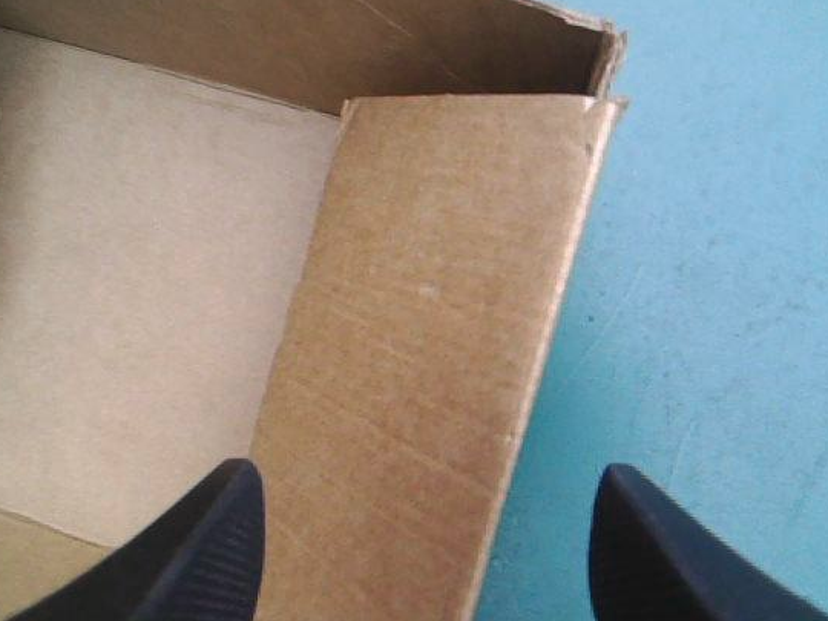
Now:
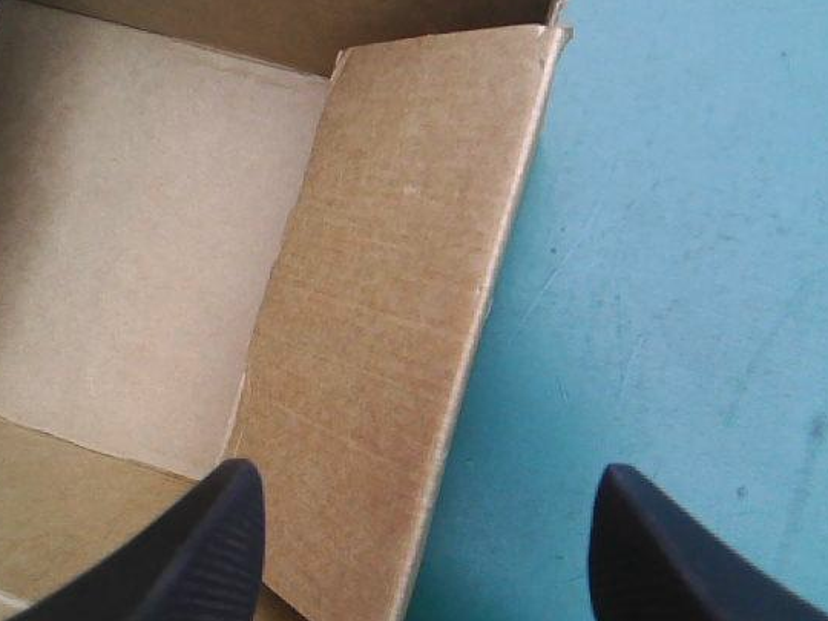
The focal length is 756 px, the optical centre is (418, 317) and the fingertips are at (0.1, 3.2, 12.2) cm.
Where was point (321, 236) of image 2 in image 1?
[327, 329]
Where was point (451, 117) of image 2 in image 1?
[475, 205]
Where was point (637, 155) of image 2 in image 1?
[690, 207]
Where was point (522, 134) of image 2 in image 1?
[563, 240]
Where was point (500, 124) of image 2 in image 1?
[536, 224]
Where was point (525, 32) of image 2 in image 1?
[567, 106]
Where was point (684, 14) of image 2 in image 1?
[750, 34]
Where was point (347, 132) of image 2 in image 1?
[354, 205]
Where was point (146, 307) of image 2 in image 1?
[129, 379]
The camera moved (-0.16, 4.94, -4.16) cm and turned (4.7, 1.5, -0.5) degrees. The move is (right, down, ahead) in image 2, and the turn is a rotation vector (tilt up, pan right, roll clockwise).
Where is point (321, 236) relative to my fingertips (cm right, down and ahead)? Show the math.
Same point in image 1: (327, 329)
Lens distortion: small
Corrected for the turn = (327, 329) rotated by (-4.7, -1.5, 0.5) degrees = (306, 391)
Shift in y = 391 - 236 = 155 px
Pixels from centre = 391 - 317 = 74 px
Depth = (focal length * move down - pixels from centre * move ahead) / shift = (756 * 4.94 - 74 * (-4.16)) / 155 = (3734.64 - (-307.84)) / 155 = 4042.48 / 155 = 26.1 cm
Right of the camera = (x - centre x) * depth / focal length = (321 - 418) * 26.1 / 756 = -3.3 cm
Down from the camera = (y - centre y) * depth / focal length = (236 - 317) * 26.1 / 756 = -2.8 cm
Offset = (right, down, depth) - fingertips = (-3.3, -2.8, 26.1) - (0.1, 3.2, 12.2) = (-3.4, -6.0, 13.9) cm
Is that point where the fingertips would close? no
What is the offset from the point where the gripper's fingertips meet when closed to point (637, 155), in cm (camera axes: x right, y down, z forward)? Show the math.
Same point in image 1: (690, 207)
Lens distortion: small
Corrected for the turn = (690, 207) rotated by (-4.7, -1.5, 0.5) degrees = (666, 273)
Shift in y = 273 - 155 = 118 px
Pixels from centre = 273 - 317 = -44 px
Depth = (focal length * move down - pixels from centre * move ahead) / shift = (756 * 4.94 - (-44) * (-4.16)) / 118 = (3734.64 - 183.04) / 118 = 3551.6 / 118 = 30.1 cm
Right of the camera = (x - centre x) * depth / focal length = (637 - 418) * 30.1 / 756 = 8.7 cm
Down from the camera = (y - centre y) * depth / focal length = (155 - 317) * 30.1 / 756 = -6.5 cm
Offset = (right, down, depth) - fingertips = (8.7, -6.5, 30.1) - (0.1, 3.2, 12.2) = (8.6, -9.7, 17.9) cm
Is that point where the fingertips would close? no
